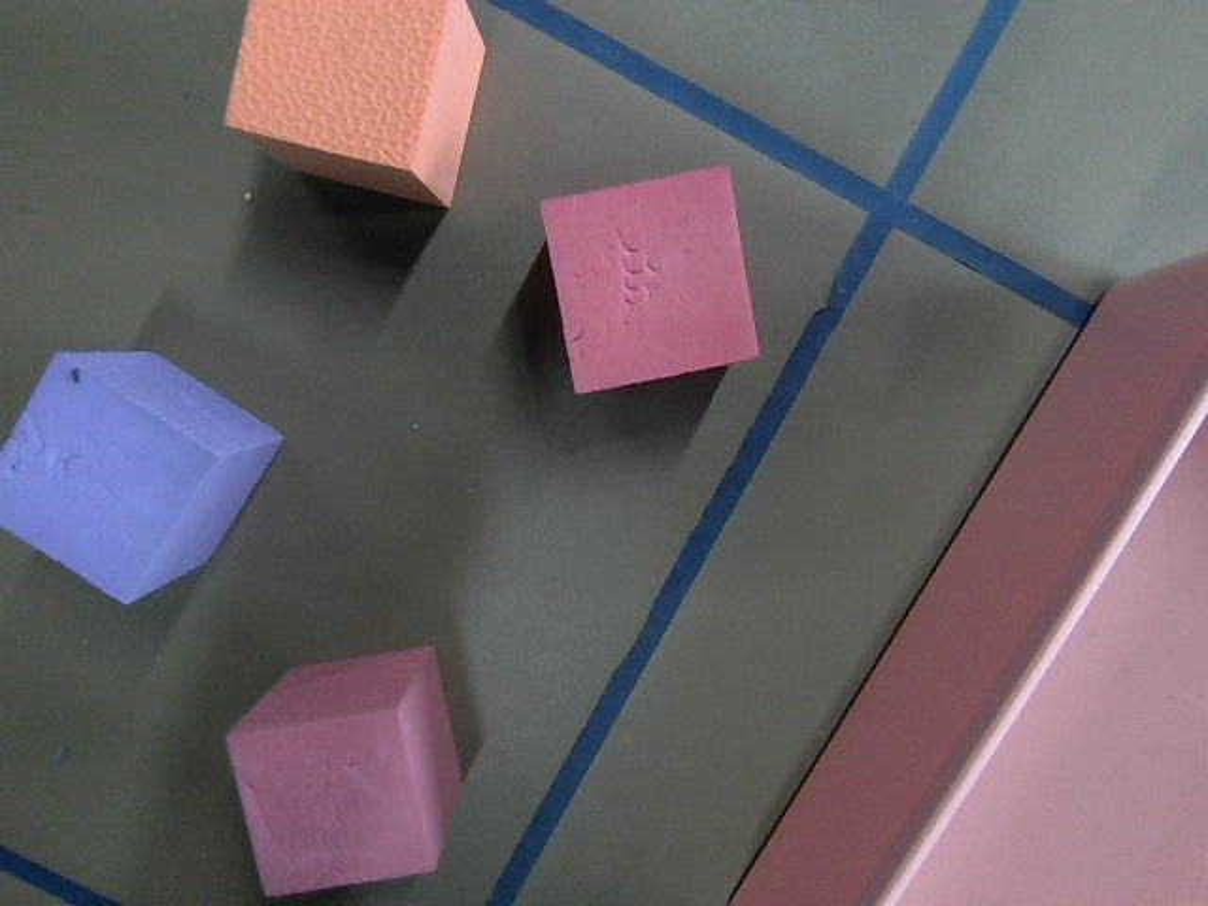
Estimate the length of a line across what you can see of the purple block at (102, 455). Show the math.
Real size: about 7.7 cm
Edges: (26, 407), (223, 531)
Size in the image = sqrt((223 - 26)^2 + (531 - 407)^2) = 233 px
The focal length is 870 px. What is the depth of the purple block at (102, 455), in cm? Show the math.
Depth = focal length * real size / size in the image = 870 * 7.7 / 233 = 28.8 cm
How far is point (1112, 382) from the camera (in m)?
0.292
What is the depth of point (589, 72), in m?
0.327
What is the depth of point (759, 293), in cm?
33.5
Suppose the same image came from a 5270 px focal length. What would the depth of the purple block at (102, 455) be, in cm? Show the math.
Depth = focal length * real size / size in the image = 5270 * 7.7 / 233 = 174.2 cm
